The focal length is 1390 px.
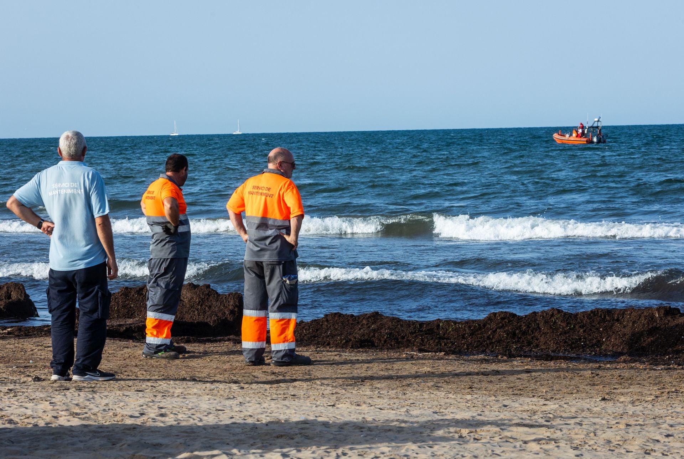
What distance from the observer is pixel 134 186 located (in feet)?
196

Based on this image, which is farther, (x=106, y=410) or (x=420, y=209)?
(x=420, y=209)

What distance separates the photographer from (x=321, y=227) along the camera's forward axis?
3716 cm

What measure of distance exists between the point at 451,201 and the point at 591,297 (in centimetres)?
2604

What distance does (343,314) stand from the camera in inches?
606

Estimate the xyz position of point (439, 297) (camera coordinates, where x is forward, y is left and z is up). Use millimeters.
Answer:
(19703, -1379, -972)

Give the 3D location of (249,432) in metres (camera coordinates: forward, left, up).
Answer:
(7.54, 0.50, -1.10)

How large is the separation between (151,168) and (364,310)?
59.6 meters

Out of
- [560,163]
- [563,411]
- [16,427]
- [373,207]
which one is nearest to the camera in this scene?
[16,427]

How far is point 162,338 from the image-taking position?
1231cm

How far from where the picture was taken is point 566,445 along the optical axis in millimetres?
7254

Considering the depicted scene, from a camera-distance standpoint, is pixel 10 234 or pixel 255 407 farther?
pixel 10 234

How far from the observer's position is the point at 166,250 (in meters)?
12.1

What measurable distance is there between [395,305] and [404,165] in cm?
5604

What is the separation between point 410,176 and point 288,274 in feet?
165

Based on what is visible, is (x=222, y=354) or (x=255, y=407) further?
(x=222, y=354)

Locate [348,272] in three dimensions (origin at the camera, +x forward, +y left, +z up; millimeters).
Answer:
(23031, -115, -722)

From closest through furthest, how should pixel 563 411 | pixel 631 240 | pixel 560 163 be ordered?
pixel 563 411 → pixel 631 240 → pixel 560 163

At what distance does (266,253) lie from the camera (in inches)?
453

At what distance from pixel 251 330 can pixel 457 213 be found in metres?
28.5

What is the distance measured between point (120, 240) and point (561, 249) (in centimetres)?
1092

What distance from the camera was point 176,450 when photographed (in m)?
6.86

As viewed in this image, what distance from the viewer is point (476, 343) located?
14.1 meters
